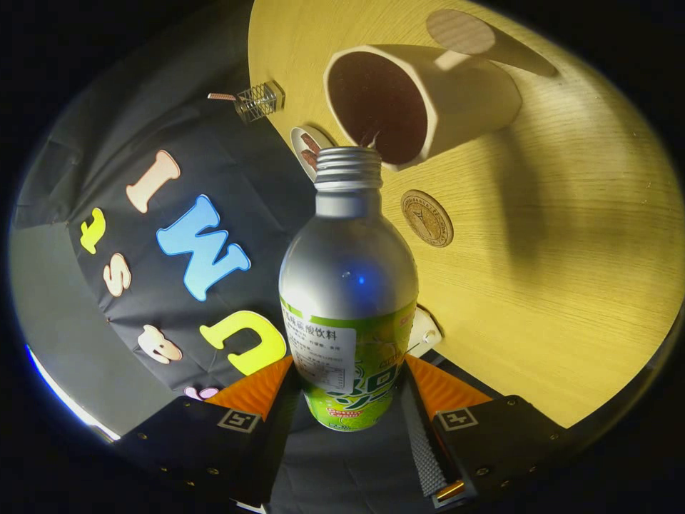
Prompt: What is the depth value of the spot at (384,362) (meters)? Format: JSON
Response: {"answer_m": 0.097}

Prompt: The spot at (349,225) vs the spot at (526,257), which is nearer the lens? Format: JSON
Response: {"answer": "spot at (349,225)"}

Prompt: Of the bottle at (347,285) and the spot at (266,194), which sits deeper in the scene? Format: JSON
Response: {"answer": "spot at (266,194)"}

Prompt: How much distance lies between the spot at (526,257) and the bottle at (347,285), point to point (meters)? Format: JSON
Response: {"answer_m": 0.265}

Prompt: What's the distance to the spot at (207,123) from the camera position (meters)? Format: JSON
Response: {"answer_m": 0.607}

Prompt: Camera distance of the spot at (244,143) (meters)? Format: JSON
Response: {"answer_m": 0.661}

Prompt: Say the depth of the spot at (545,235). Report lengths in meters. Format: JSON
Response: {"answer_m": 0.182}

